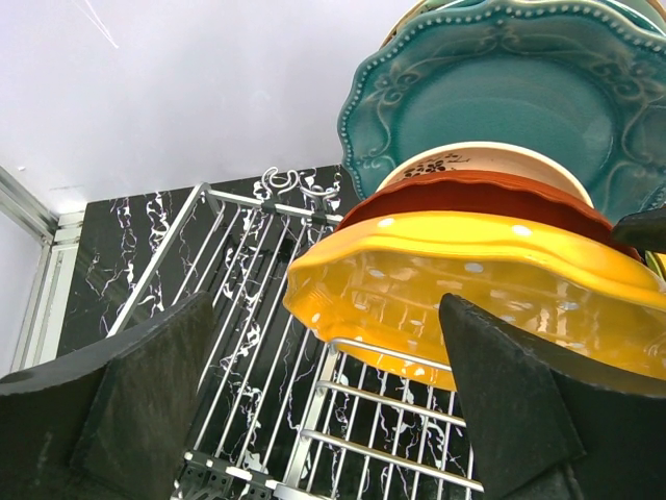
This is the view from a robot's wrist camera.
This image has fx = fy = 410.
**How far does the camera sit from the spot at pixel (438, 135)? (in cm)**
~26.9 centimetres

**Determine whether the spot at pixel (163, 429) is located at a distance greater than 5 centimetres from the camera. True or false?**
true

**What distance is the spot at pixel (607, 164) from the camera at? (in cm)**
~24.6 centimetres

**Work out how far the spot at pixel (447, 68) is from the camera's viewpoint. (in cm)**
~22.5 centimetres

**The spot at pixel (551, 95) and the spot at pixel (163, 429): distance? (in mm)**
~244 millimetres

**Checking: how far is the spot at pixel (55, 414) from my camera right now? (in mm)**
~63 millimetres

